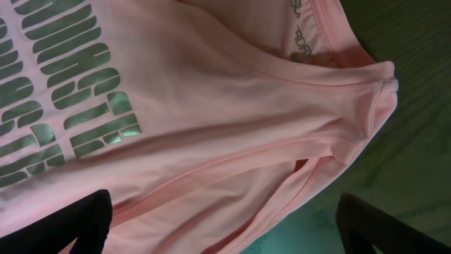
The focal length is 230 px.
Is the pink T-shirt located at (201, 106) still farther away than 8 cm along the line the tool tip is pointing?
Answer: Yes
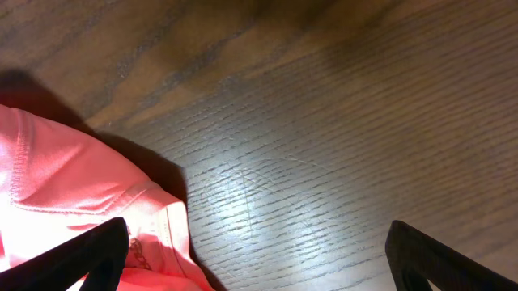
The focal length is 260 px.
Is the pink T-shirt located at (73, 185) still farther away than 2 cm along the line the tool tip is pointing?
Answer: Yes
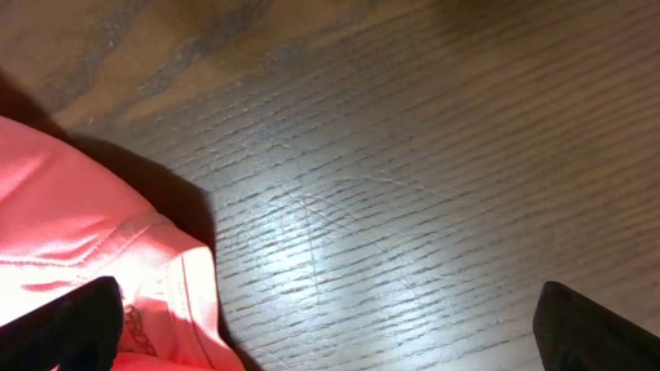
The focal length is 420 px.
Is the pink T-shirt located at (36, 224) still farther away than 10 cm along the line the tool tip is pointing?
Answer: No
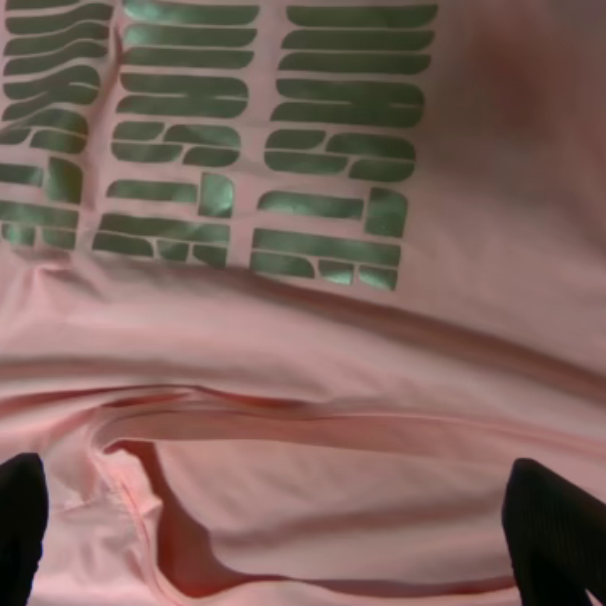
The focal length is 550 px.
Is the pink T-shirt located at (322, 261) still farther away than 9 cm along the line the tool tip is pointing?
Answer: Yes
